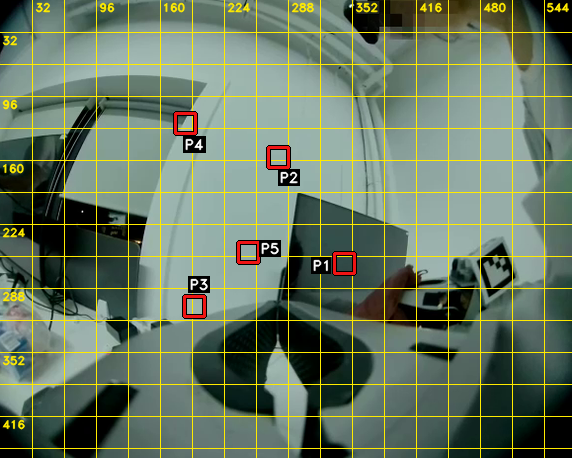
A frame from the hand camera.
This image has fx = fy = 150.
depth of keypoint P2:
65.7 centimeters
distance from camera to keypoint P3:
44.5 centimeters
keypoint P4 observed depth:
45.0 centimeters
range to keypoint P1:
44.3 centimeters
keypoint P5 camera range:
55.6 centimeters
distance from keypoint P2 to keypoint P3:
71.0 centimeters
